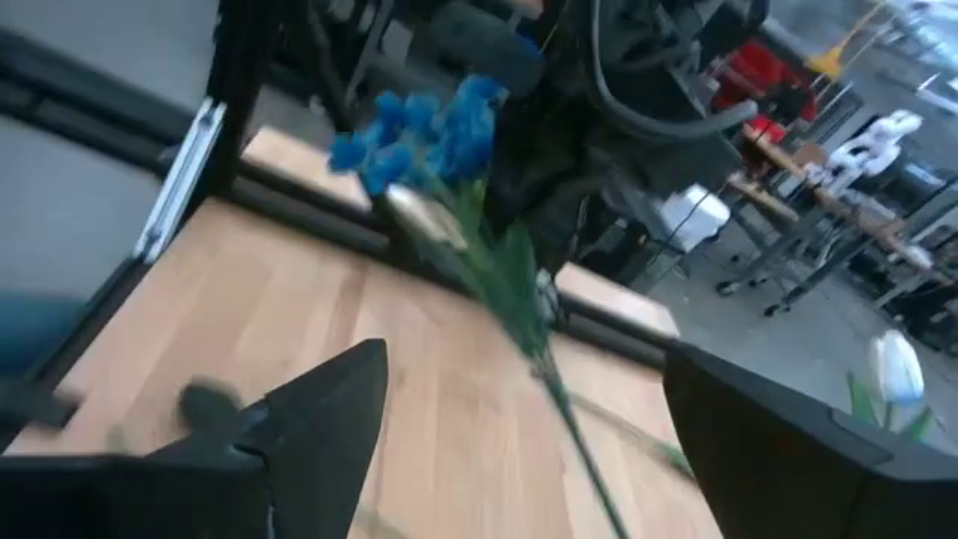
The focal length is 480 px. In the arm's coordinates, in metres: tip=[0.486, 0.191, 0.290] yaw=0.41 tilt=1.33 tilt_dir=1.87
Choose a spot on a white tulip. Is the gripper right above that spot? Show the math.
White tulip: pixel (892, 358)
Where the gripper would land: below the image
Offset right in the image ≈ 0.306 m
Offset up in the image ≈ 0.148 m
Image right, in the arm's axes = (cos(yaw), sin(yaw)) = (cos(0.41), sin(0.41)) = (0.917, 0.399)
Image up, in the arm's axes = (-sin(yaw), cos(yaw)) = (-0.399, 0.917)
Move = offset right × image right + offset up × image up = 0.306 × (0.917, 0.399) + 0.148 × (-0.399, 0.917) = (0.222, 0.258) m
Goal = tip + move = (0.486, 0.191) + (0.222, 0.258) = (0.708, 0.449) m
Length of the move = √(0.222² + 0.258²) = 0.340 m
Lined up (within 0.02 m)? 0.340 ≥ 0.02, so no
